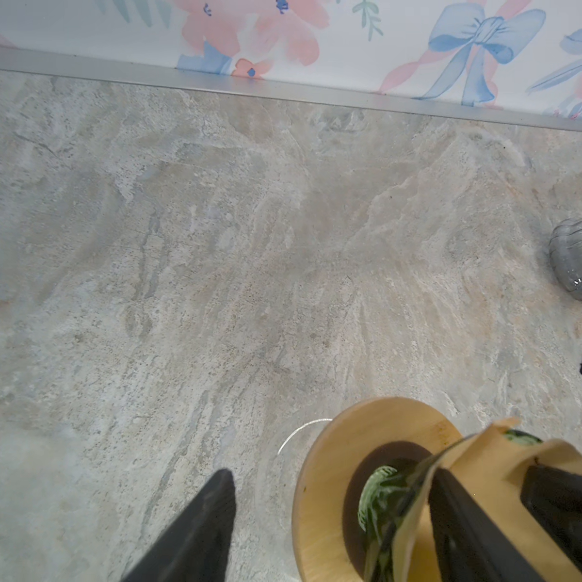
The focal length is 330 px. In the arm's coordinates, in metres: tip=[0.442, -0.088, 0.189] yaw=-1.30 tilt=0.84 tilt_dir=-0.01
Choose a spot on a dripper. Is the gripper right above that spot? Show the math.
Dripper: pixel (328, 494)
Where the gripper would land: (263, 443)
Offset right in the image ≈ 0.015 m
Offset up in the image ≈ -0.013 m
Image right, in the arm's axes = (cos(yaw), sin(yaw)) = (cos(-1.30), sin(-1.30)) = (0.267, -0.964)
Image up, in the arm's axes = (-sin(yaw), cos(yaw)) = (0.964, 0.267)
Move = offset right × image right + offset up × image up = 0.015 × (0.267, -0.964) + (-0.013) × (0.964, 0.267) = (-0.009, -0.018) m
Goal = tip + move = (0.442, -0.088) + (-0.009, -0.018) = (0.433, -0.106) m
Distance to move = √((-0.009)² + (-0.018)²) = 0.02012 m
Lined up (within 0.02 m)? 0.02012 ≥ 0.02, so no
